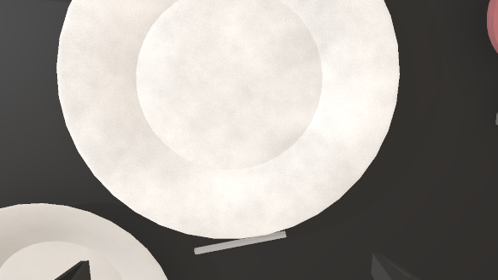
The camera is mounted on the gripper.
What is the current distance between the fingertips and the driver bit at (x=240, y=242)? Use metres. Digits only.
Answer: 0.16
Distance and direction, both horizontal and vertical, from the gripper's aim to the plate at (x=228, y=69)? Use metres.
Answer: 0.00 left, then 0.06 up
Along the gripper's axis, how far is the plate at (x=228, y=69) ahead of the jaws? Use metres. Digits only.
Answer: 0.14
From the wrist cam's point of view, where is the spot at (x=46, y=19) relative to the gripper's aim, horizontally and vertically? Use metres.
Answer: 0.13 left, then 0.09 up
